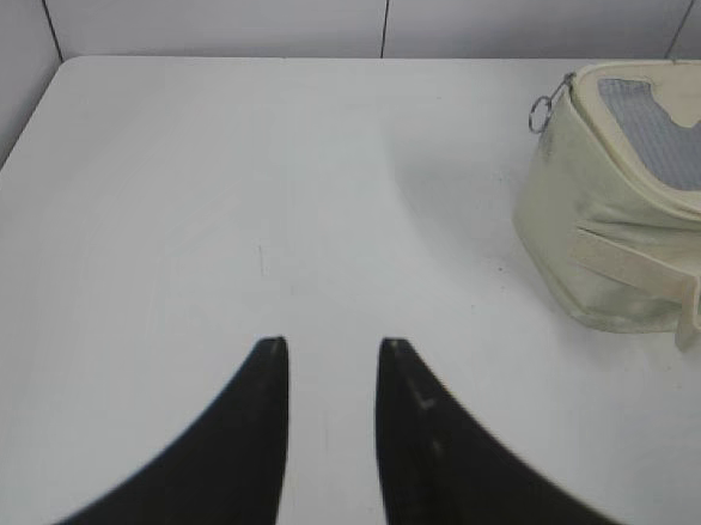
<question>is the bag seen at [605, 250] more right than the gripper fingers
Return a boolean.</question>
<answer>true</answer>
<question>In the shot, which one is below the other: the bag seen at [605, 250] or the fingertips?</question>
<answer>In the shot, the fingertips are below the bag seen at [605, 250].</answer>
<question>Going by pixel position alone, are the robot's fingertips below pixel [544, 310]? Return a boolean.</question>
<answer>True.</answer>
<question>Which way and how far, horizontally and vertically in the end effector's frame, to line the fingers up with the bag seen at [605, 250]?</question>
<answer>The sideways and vertical offset from the gripper's axis to the bag seen at [605, 250] is 18.4 cm right and 8.3 cm down.</answer>
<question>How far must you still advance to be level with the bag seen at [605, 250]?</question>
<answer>The bag seen at [605, 250] lies ahead of the gripper tips, along the gripper axis, by 25.7 cm.</answer>
